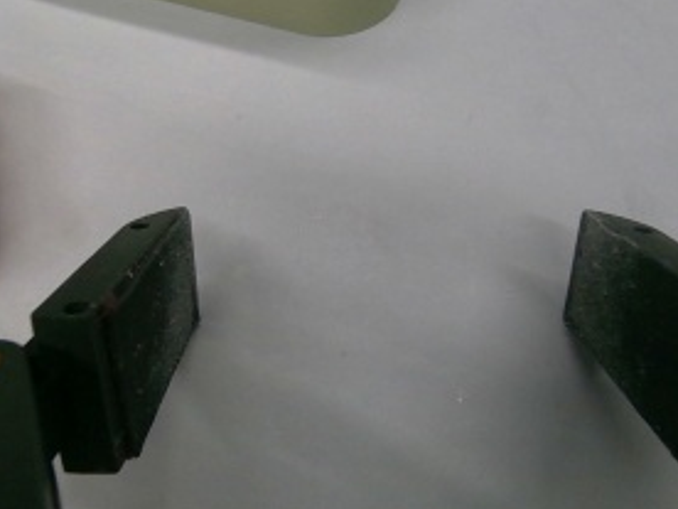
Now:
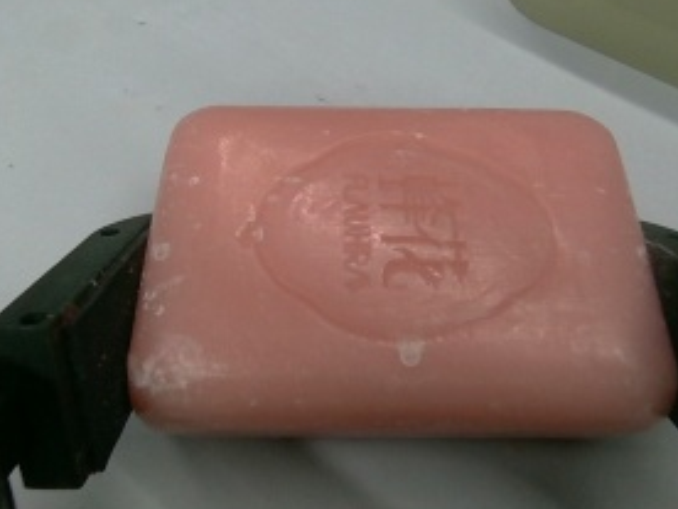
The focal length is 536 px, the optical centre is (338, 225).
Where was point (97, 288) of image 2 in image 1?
on the gripper
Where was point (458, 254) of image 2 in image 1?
out of view
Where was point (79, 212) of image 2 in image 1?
out of view
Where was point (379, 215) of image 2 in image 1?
out of view
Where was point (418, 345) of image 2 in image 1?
out of view
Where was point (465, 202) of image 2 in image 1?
out of view
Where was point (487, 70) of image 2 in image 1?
out of view
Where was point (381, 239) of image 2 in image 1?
out of view
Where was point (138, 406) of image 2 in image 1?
on the gripper
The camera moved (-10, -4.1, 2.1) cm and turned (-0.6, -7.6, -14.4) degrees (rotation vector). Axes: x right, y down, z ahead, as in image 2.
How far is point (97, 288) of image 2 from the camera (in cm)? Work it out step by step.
Match in image 1: it moves with the camera, so can't triangulate
Estimated depth: about 7.0 cm
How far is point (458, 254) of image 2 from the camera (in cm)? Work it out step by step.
Match in image 1: out of view, so can't triangulate
Estimated depth: about 7.2 cm
